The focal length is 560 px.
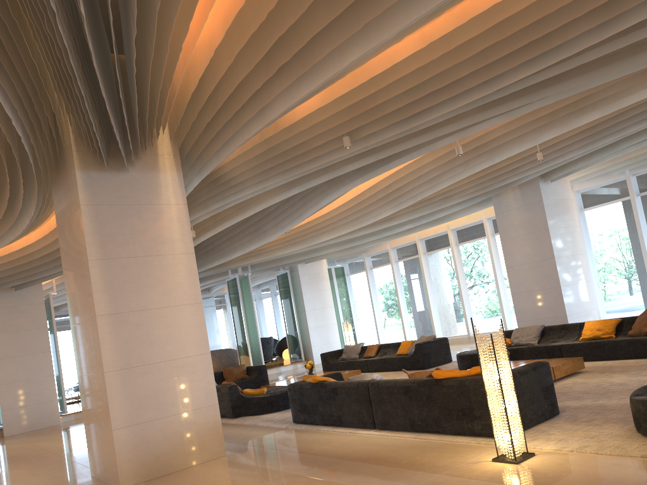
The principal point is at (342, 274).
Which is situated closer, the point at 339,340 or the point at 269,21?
the point at 269,21

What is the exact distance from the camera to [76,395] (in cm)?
2153

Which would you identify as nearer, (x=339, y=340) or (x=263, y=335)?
(x=339, y=340)

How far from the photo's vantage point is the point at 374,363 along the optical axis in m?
13.1

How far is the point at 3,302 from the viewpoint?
45.7 ft

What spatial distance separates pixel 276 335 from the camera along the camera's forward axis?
2613 centimetres

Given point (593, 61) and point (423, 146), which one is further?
point (423, 146)

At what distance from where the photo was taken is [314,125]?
7.19 m

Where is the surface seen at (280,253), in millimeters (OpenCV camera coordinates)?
(-1795, -610, 16044)

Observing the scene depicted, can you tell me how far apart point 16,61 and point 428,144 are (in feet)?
17.0

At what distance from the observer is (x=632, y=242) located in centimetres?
1315

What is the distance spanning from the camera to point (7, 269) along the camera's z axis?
12.7 metres

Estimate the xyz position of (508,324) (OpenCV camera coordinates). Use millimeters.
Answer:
(4690, 1421, 15886)

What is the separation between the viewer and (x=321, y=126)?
711cm

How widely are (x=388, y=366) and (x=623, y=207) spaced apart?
22.1ft

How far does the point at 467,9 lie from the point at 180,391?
5.09 meters

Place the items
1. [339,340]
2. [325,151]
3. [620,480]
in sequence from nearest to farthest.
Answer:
1. [620,480]
2. [325,151]
3. [339,340]

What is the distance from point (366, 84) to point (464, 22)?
1.43 m

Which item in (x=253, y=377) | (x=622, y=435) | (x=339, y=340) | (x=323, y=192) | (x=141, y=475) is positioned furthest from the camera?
(x=339, y=340)

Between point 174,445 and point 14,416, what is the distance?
9597 millimetres

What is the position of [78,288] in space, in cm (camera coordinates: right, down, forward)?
(-312, 16, 661)

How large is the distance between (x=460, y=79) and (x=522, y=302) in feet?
24.7

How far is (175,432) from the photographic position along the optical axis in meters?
6.44
